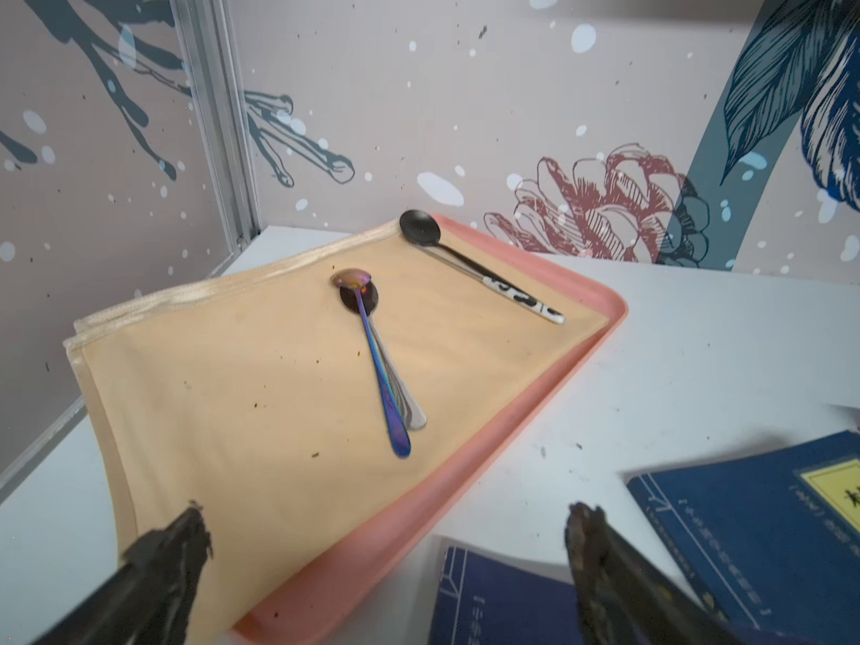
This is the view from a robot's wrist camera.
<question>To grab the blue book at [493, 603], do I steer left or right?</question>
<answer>Right.</answer>
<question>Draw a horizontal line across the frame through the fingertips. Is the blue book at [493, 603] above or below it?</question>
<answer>Below.</answer>
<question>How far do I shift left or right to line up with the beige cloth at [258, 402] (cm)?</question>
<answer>Left 8.6 cm.</answer>
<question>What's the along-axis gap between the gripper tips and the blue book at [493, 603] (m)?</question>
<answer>0.030 m.</answer>
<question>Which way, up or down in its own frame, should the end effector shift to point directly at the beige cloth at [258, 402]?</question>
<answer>Down.</answer>
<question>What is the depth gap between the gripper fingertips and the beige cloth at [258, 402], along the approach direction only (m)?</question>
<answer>0.137 m.</answer>
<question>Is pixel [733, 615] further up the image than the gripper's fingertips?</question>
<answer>No.</answer>
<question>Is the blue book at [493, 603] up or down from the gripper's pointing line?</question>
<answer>Down.</answer>
